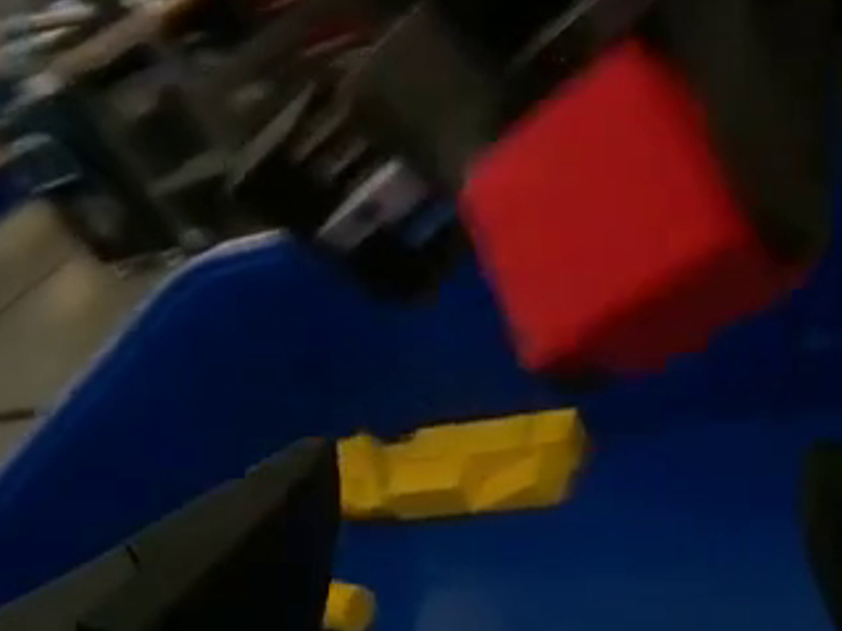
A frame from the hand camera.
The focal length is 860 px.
(1) Two claims: the yellow brick at pixel (x=348, y=611) is to the left of the flat-faced red plastic block at pixel (x=630, y=264), or the yellow brick at pixel (x=348, y=611) is to the right of the flat-faced red plastic block at pixel (x=630, y=264), from the camera's view. Which direction appears in the true claim: right or left?
Solution: Left.
(2) Does the flat-faced red plastic block at pixel (x=630, y=264) fail to be farther from the camera than the yellow brick at pixel (x=348, y=611)?
Solution: Yes.
(3) In a pixel editor, which arrow, left or right, would you hold to drag a marker placed on the flat-faced red plastic block at pixel (x=630, y=264) over to the yellow brick at pixel (x=348, y=611)?
Solution: Left.
(4) Which of the flat-faced red plastic block at pixel (x=630, y=264) or the yellow brick at pixel (x=348, y=611) leaves more empty space between itself and the bottom of the image?
Solution: The flat-faced red plastic block.
